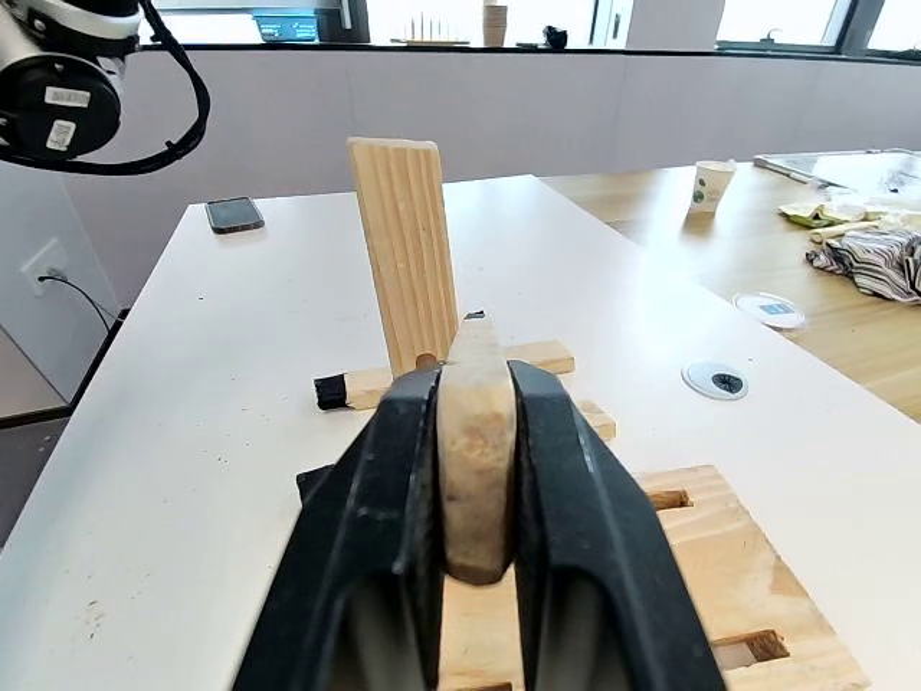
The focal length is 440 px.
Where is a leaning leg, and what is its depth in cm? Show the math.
Pixel: (406, 252)
Edge pixels: (391, 138), (432, 353)
Apparent size = √((432 − 391)² + (353 − 138)²) = 219 px
Physical size ≈ 9.6 cm
Depth = focal length × physical size / apparent size = 440 × 9.6 / 219 = 19.3 cm
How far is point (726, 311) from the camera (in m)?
0.53
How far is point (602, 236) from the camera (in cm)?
71.4
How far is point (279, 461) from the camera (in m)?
0.34
